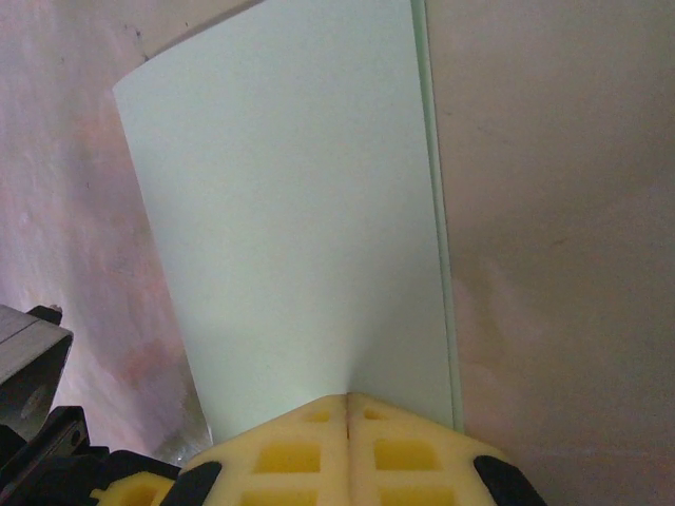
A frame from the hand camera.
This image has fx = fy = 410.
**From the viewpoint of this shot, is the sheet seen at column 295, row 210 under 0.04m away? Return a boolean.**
False

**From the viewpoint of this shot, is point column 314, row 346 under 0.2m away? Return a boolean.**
True

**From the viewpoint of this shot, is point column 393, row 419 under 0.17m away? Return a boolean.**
True

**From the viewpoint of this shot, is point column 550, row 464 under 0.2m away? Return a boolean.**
True

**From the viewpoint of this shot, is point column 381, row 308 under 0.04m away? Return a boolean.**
False

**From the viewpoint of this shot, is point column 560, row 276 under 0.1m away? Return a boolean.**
True

